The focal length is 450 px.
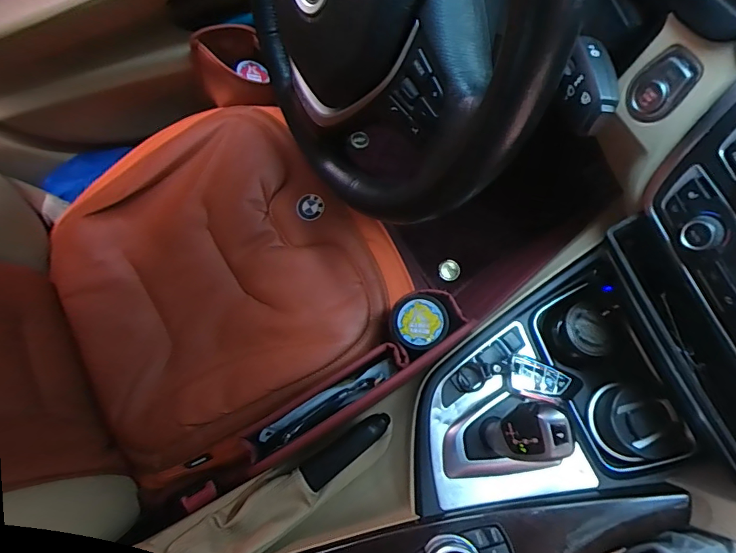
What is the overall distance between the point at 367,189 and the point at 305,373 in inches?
11.49

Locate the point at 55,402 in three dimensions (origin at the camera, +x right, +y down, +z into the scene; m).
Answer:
(-0.453, 0.182, 0.648)

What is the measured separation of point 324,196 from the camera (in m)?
0.65

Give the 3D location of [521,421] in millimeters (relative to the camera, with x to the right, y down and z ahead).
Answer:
(140, 133, 408)

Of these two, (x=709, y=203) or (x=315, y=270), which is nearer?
(x=709, y=203)

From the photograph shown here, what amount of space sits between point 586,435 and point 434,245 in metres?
0.44

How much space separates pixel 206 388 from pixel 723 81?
2.069 ft

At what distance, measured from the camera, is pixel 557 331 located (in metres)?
0.53

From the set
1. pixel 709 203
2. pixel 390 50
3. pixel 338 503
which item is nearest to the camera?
pixel 390 50

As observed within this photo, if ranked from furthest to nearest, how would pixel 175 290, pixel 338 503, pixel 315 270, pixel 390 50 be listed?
pixel 175 290
pixel 315 270
pixel 338 503
pixel 390 50

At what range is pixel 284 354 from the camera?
0.58m

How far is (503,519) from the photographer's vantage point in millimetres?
453

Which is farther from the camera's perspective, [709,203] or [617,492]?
[617,492]

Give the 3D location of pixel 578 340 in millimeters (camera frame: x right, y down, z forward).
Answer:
(230, 70, 489)

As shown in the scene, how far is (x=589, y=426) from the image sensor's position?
0.49 m

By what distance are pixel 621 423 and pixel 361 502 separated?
303mm

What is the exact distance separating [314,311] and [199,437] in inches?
8.78

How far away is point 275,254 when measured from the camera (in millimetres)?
632

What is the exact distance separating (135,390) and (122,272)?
0.19 metres

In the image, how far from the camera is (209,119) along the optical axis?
2.264 ft

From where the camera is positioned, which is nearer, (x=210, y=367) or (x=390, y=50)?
(x=390, y=50)

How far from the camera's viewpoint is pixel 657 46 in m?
0.37

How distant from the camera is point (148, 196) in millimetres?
709
